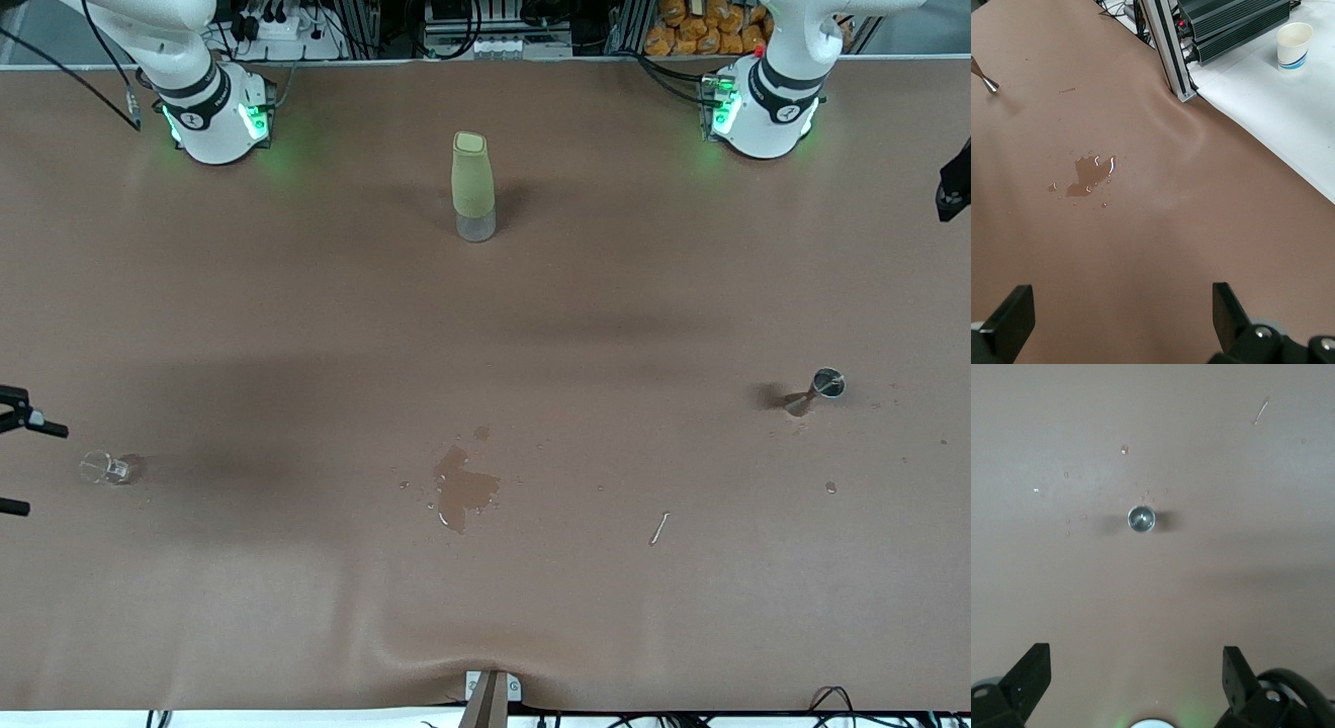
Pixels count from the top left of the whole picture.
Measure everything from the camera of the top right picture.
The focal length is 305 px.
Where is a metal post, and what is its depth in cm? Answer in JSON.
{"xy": [1166, 49], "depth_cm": 60.3}
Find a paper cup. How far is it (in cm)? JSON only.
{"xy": [1295, 45], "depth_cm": 59.7}
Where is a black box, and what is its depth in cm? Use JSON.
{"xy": [1237, 17], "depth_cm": 68.6}
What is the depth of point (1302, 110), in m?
0.608
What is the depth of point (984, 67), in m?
1.096
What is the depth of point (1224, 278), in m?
0.493
